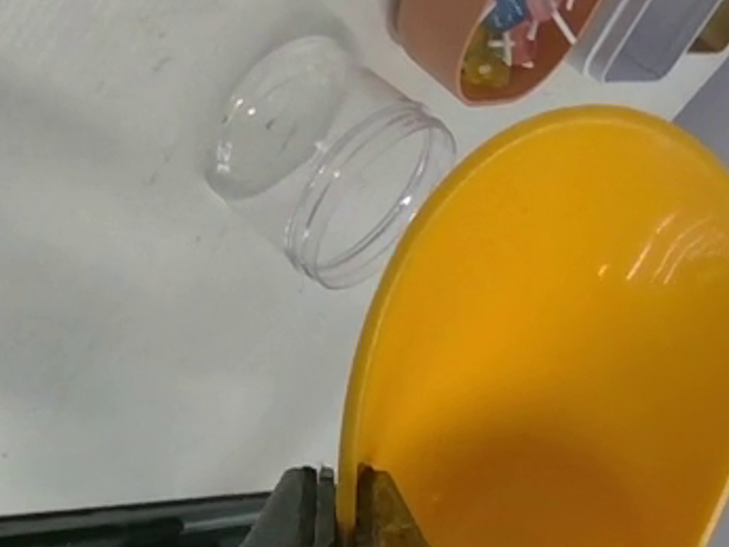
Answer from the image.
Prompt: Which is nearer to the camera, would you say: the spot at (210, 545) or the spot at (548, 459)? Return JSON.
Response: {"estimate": "spot at (548, 459)"}

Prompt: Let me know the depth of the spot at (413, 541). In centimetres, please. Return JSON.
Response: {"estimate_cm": 10.0}

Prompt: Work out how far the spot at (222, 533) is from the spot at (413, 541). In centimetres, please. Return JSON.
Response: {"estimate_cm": 60.4}

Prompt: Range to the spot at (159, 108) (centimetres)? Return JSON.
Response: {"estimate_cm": 34.4}

